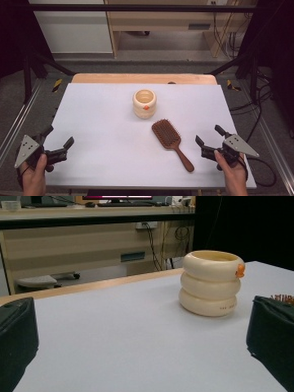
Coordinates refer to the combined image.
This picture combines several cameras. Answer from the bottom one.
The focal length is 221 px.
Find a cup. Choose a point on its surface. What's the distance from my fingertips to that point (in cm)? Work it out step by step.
Where the fingertips would meet: pixel (136, 306), depth: about 11.4 cm
Cup: pixel (210, 282), depth: about 36.0 cm
Forward = object depth - fingertip depth = 36.0 - 11.4 = 24.6 cm
Right of the fingertips: about 14.2 cm
Down from the fingertips: about -2.2 cm
Straight-line distance = sqrt(forward^2 + right^2 + down^2) = sqrt(24.6^2 + 14.2^2 + (-2.2)^2) = 28.5 cm
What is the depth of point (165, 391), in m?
0.237
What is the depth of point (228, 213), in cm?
148.5
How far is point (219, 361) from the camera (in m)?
0.281
